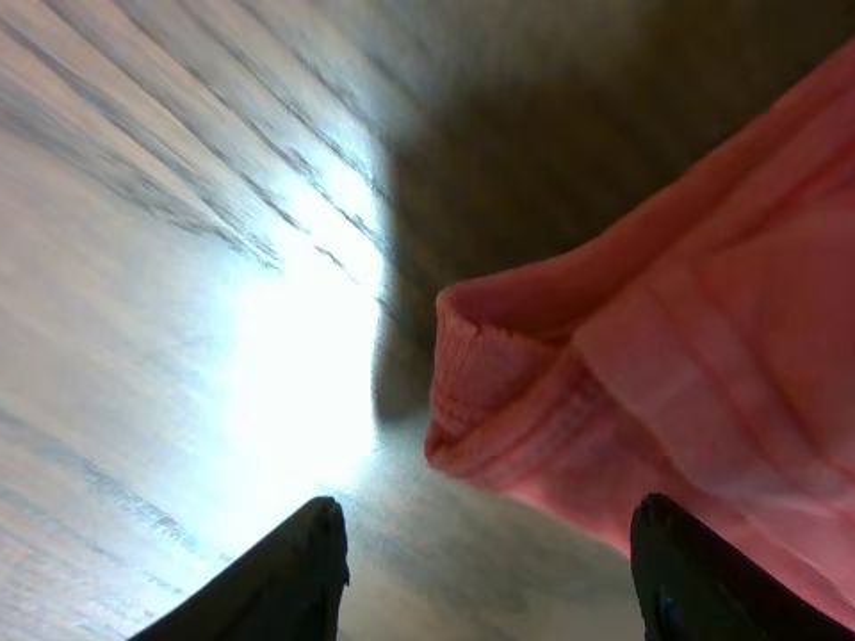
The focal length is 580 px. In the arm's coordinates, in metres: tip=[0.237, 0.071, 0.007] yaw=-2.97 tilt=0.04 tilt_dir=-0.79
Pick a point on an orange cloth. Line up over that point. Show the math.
Orange cloth: at (772, 358)
Going straight down, the gripper lands at: (484, 502)
Error right in the image: about 0.040 m
Error up in the image: about 0.032 m
Image right, in the arm's axes = (cos(yaw), sin(yaw)) = (cos(-2.97), sin(-2.97)) = (-0.985, -0.171)
Image up, in the arm's axes = (-sin(yaw), cos(yaw)) = (0.171, -0.985)
Move = error right * image right + error up * image up = 0.040 * (-0.985, -0.171) + 0.032 * (0.171, -0.985) = (-0.034, -0.038) m
Goal = tip + move = (0.237, 0.071) + (-0.034, -0.038) = (0.203, 0.033) m
Length of the move = sqrt((-0.034)^2 + (-0.038)^2) = 0.051 m
Lined up to begin with (within 0.02 m)? 0.051 >= 0.02, so no
